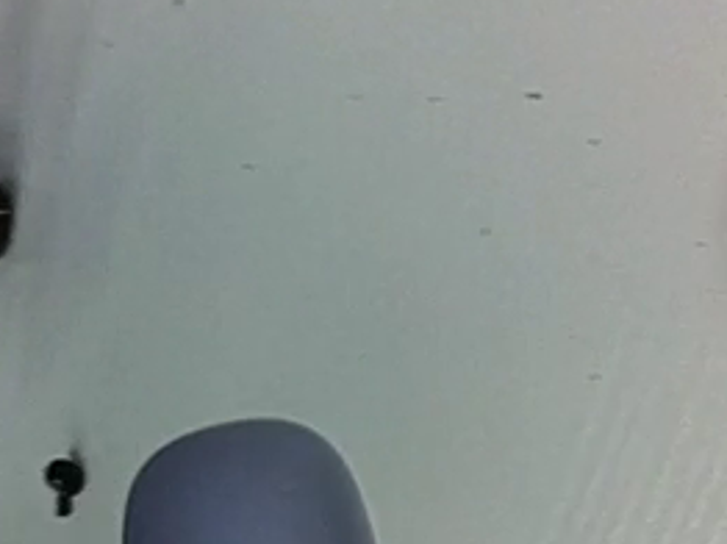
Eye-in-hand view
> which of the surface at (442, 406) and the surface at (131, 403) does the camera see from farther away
Probably the surface at (131, 403).
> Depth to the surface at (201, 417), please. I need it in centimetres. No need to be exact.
Depth: 35cm.
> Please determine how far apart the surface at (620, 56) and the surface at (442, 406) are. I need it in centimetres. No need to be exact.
Roughly 11cm.
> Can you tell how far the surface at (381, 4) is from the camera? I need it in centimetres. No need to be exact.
Around 29cm.
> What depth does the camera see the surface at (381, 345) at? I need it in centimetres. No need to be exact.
The camera is 29cm from the surface at (381, 345).
